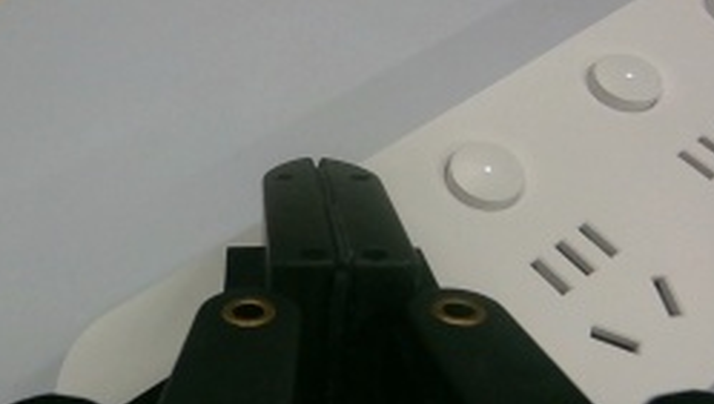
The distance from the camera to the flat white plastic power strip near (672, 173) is 130 mm.
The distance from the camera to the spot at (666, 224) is 122 mm.
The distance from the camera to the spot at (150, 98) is 174 mm.
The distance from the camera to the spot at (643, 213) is 123 mm.
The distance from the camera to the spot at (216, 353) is 66 mm.
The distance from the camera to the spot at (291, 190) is 102 mm.
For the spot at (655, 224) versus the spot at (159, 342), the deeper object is the spot at (655, 224).
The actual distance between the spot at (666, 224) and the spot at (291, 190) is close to 71 mm.
